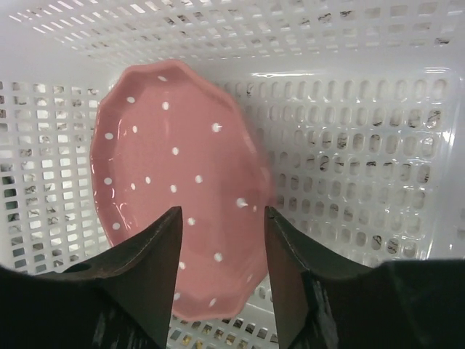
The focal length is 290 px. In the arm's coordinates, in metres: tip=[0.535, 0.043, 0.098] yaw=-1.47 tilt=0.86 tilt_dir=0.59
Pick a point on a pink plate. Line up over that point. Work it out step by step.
Pink plate: at (173, 145)
Going straight down, the gripper lands at: (262, 195)
Offset right in the picture ≈ -0.079 m
Offset up in the picture ≈ 0.033 m
Picture right, in the arm's axes = (cos(yaw), sin(yaw)) = (cos(-1.47), sin(-1.47)) = (0.101, -0.995)
Picture up, in the arm's axes = (-sin(yaw), cos(yaw)) = (0.995, 0.101)
Move = offset right × picture right + offset up × picture up = -0.079 × (0.101, -0.995) + 0.033 × (0.995, 0.101) = (0.025, 0.082) m
New position = tip + move = (0.535, 0.043) + (0.025, 0.082) = (0.560, 0.125) m
Length of the move = √(0.025² + 0.082²) = 0.086 m
Lined up already (within 0.02 m)? 0.086 ≥ 0.02, so no
